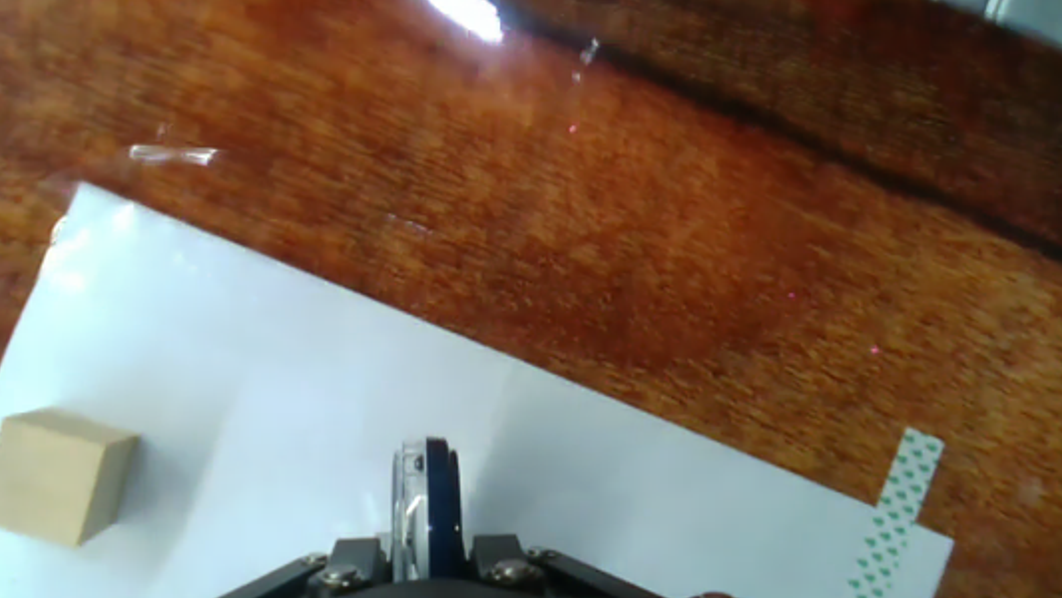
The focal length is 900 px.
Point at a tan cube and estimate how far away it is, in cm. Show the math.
Pixel: (62, 457)
Edges: (40, 537), (74, 416)
Apparent size = √((74 - 40)² + (537 - 416)²) = 126 px
Real size ≈ 3.6 cm
Distance from the camera = focal length × real size / apparent size = 900 × 3.6 / 126 = 25.7 cm
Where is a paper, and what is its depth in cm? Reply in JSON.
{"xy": [273, 379], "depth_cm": 28.4}
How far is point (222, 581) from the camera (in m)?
0.283
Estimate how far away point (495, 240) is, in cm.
28.7
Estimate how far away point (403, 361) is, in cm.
28.5
